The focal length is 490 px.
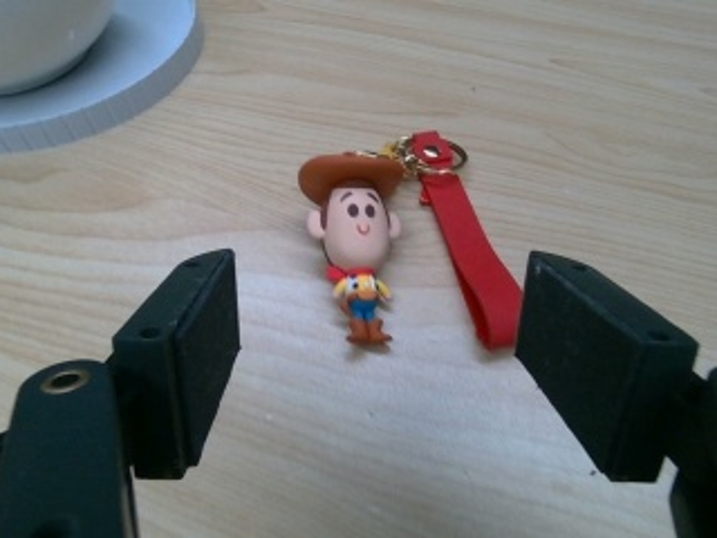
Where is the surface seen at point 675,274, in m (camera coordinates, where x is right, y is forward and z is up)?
(0.123, 0.192, -0.002)

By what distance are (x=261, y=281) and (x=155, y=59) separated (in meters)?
0.141

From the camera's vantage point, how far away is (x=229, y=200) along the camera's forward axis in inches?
8.25

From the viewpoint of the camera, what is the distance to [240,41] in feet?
0.912

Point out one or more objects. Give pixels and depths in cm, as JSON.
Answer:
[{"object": "stand", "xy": [90, 86], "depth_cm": 23.1}, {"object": "keychain", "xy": [359, 240], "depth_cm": 17.3}, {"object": "red strap", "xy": [471, 258], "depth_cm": 18.4}]

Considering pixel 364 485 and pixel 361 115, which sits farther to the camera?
pixel 361 115

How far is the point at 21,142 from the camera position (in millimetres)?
222

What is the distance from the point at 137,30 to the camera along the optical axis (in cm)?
25.9

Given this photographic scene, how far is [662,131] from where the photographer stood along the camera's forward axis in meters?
0.238

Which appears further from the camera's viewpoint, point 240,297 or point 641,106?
point 641,106

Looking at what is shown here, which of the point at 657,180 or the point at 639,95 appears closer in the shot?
the point at 657,180

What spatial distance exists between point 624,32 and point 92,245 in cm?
30.5

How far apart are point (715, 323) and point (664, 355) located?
0.143 metres

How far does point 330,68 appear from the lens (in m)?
0.264

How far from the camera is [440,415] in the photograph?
16.0cm

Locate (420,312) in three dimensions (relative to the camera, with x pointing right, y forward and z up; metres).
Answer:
(0.022, 0.181, -0.016)

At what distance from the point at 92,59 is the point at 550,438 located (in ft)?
0.886

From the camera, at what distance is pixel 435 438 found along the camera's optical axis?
15.6 centimetres
